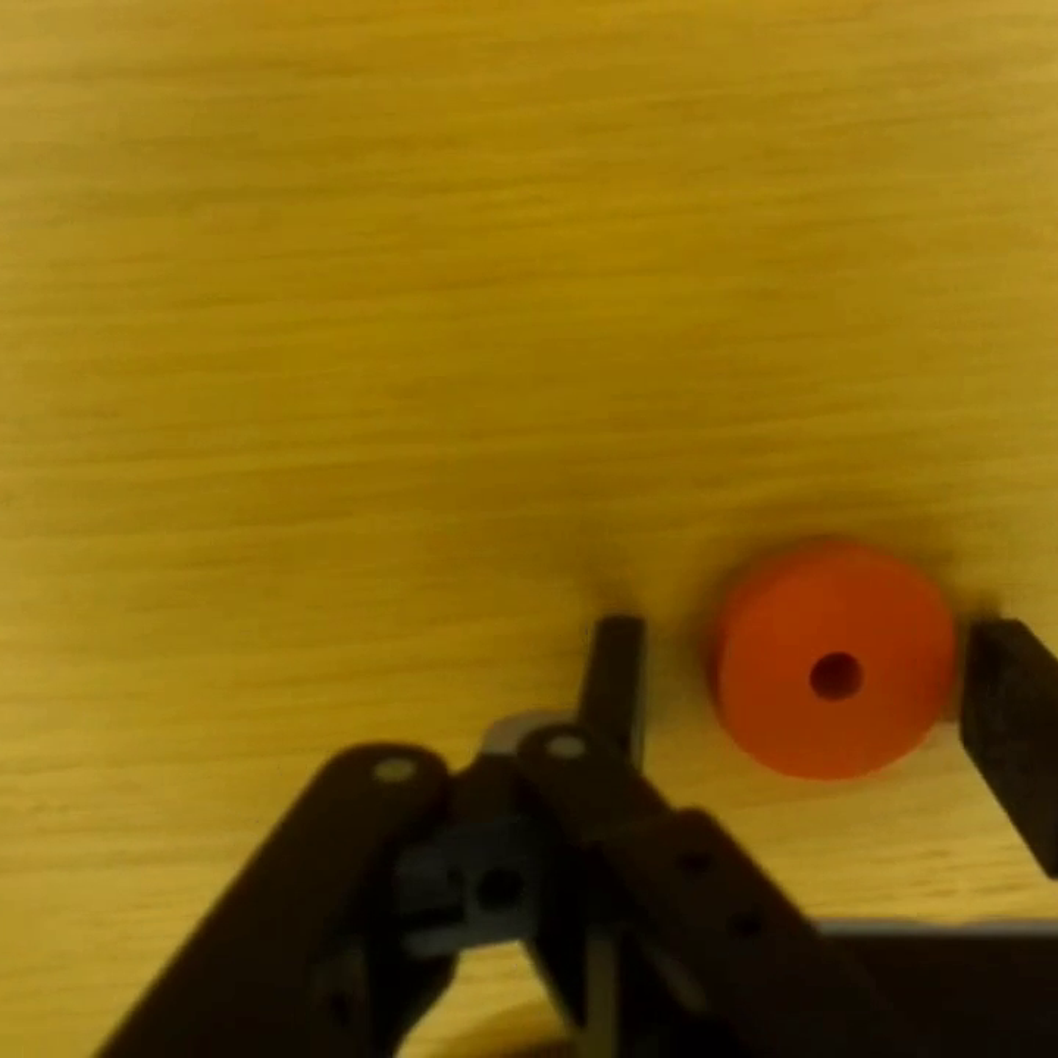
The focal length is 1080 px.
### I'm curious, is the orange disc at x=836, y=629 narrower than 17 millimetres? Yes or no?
no

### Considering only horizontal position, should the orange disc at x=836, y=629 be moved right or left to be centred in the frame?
left

